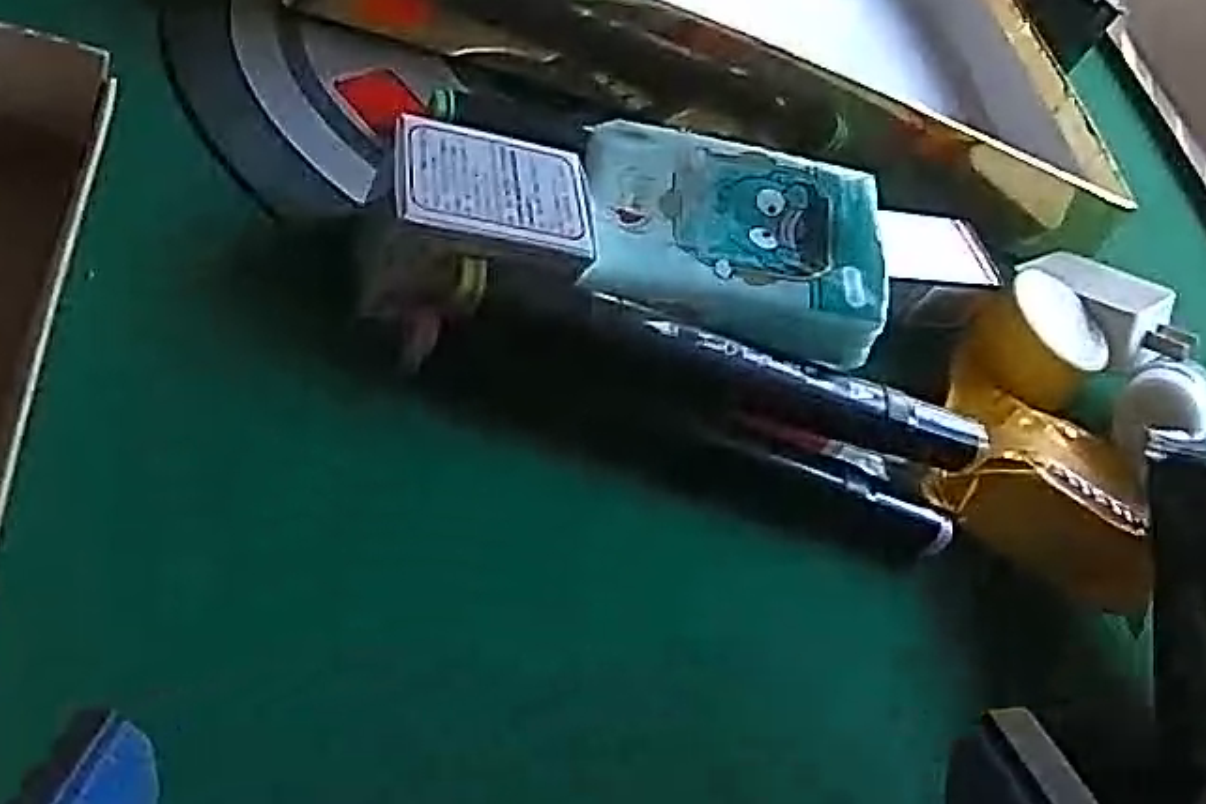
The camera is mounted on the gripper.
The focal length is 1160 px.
Compared with panning left, does panning the camera right carry less or more chance of the yellow packet seen at 1049,498 blocking the middle of the view?
more

If the image were rotated 90 degrees clockwise, would the teal tissue pack be above or below the round black disc?
below

If this photo were cut into a left photo and a right photo, which one, left or right, would the round black disc mostly be missing from?
right

If the yellow packet seen at 1049,498's image x-coordinate (increasing rightward) were mistakenly reported using the teal tissue pack's, would the value be too large or too small?
too small

